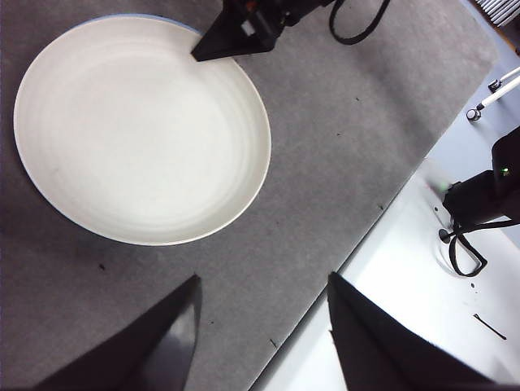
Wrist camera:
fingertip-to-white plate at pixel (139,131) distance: 26 cm.
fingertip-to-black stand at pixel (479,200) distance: 44 cm.
